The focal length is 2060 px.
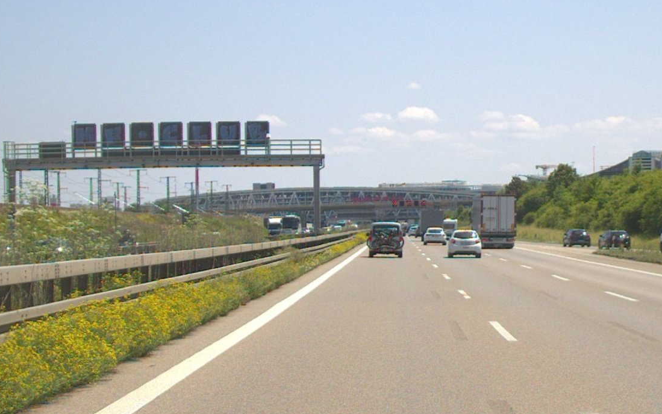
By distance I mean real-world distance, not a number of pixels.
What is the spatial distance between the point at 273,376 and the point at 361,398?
103 inches

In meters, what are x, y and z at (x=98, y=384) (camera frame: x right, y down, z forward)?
(-2.20, 1.66, 19.59)

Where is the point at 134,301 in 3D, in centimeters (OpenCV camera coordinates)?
(-229, 110, 2420)

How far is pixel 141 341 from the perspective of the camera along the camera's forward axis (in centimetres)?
2218

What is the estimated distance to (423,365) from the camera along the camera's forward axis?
22.8 metres

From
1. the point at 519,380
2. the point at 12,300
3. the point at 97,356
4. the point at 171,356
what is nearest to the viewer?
the point at 97,356

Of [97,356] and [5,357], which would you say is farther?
[97,356]

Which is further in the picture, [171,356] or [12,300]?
[171,356]

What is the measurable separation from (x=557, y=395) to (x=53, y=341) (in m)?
4.62

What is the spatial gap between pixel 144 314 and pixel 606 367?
216 inches

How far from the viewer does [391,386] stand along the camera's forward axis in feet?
65.2

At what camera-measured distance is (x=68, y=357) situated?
60.5ft

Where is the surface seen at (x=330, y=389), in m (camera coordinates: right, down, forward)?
(0.00, 1.69, 19.25)

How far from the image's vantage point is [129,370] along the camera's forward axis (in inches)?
830

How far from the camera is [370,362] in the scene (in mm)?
23167

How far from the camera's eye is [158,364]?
74.6 feet

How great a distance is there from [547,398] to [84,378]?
415 cm

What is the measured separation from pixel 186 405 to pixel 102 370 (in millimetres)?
2307

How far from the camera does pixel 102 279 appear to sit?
27156 millimetres

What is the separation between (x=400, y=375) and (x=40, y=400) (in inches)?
219

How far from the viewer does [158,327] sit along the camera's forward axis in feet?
78.4

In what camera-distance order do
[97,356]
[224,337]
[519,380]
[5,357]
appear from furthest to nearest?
[224,337]
[519,380]
[97,356]
[5,357]

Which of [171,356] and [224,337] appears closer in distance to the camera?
[171,356]
